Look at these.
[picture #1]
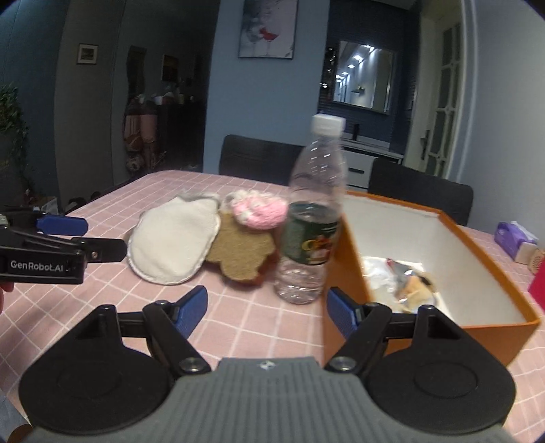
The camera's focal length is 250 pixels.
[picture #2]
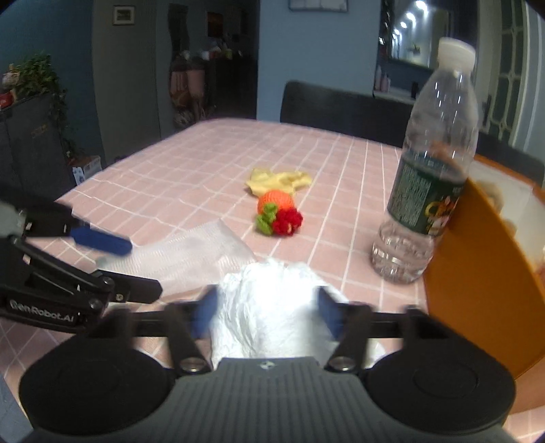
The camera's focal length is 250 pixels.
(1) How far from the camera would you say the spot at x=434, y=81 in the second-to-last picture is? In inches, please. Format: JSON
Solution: {"result_in": 56.5}
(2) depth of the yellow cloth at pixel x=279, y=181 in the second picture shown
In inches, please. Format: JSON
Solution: {"result_in": 14.4}
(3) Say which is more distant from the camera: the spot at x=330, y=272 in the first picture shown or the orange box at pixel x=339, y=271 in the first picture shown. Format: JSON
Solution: {"result": "spot at x=330, y=272 in the first picture shown"}
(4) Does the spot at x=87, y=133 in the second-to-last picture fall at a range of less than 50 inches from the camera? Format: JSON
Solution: {"result": false}
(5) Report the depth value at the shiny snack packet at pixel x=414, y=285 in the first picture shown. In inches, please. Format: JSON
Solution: {"result_in": 11.7}
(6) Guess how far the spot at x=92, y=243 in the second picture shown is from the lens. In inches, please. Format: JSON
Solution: {"result_in": 6.8}
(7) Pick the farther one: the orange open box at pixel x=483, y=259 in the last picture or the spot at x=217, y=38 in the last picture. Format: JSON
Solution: {"result": "spot at x=217, y=38 in the last picture"}
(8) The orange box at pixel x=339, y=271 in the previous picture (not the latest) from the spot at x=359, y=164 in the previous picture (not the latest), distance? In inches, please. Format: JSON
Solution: {"result_in": 77.1}
